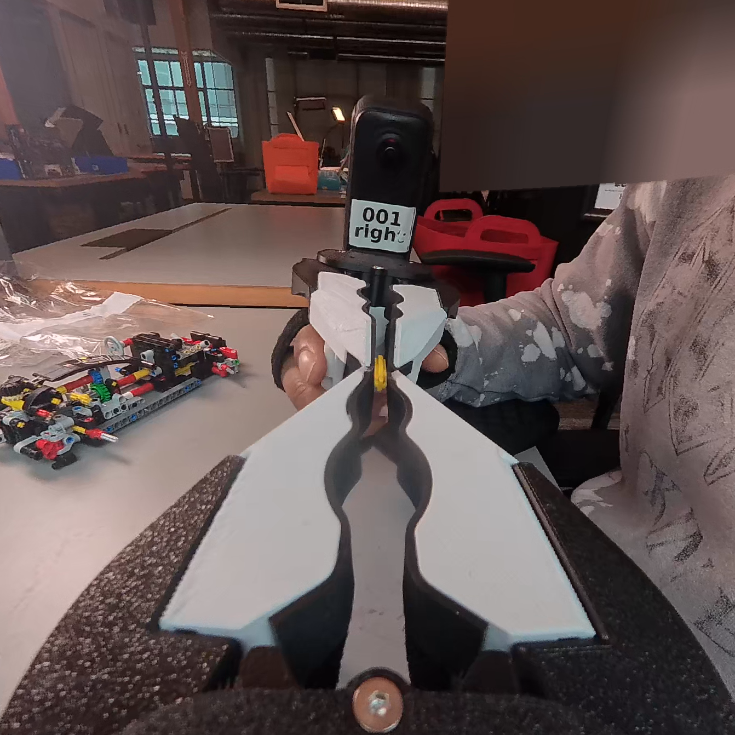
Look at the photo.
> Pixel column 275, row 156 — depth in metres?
2.73 m
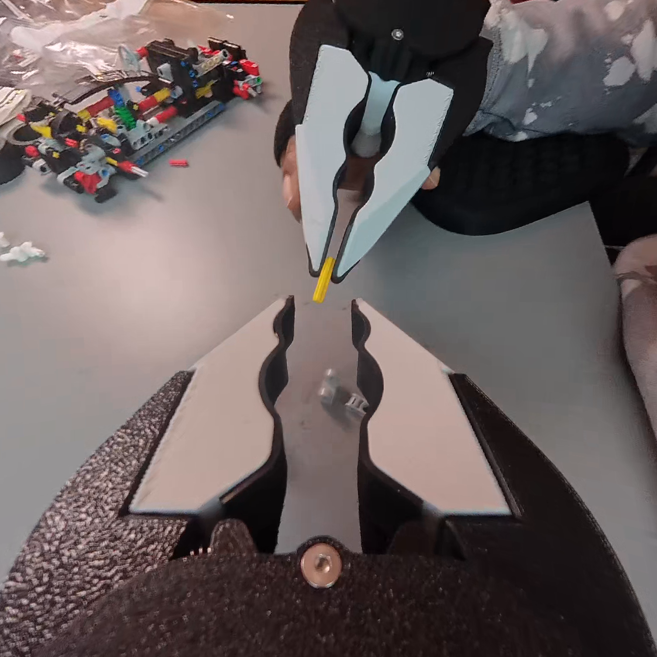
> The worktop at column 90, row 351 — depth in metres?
0.22 m
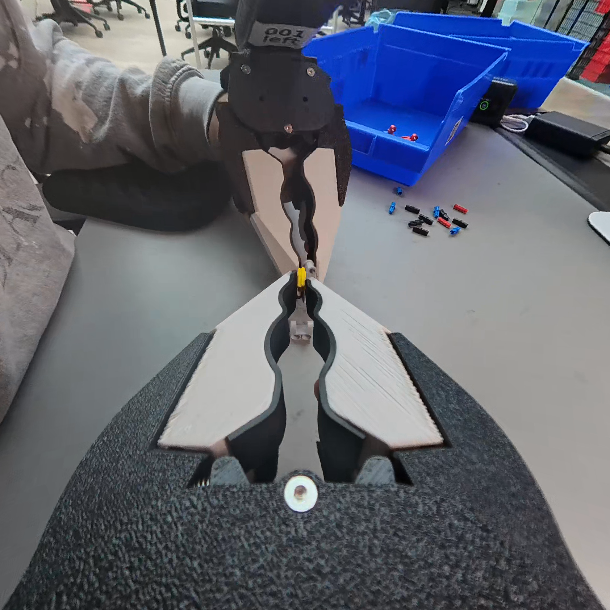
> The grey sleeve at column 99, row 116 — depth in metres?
0.27 m
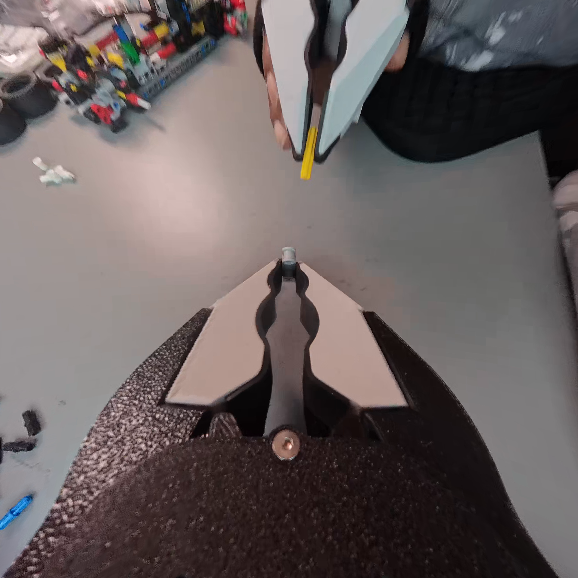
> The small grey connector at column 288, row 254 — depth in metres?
0.14 m
